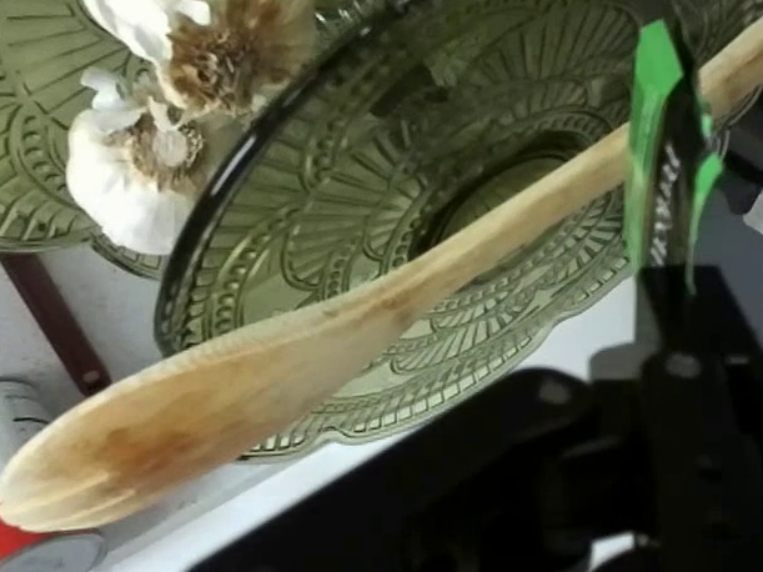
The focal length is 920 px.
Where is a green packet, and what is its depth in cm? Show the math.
Pixel: (677, 166)
Opposite edges: (668, 265), (682, 43)
Apparent size = sqrt((682 - 668)^2 + (265 - 43)^2) = 222 px
Real size: about 3.8 cm
Distance from the camera = focal length * real size / apparent size = 920 * 3.8 / 222 = 15.7 cm
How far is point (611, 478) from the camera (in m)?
0.12
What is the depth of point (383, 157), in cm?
22.1
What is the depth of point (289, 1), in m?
0.23
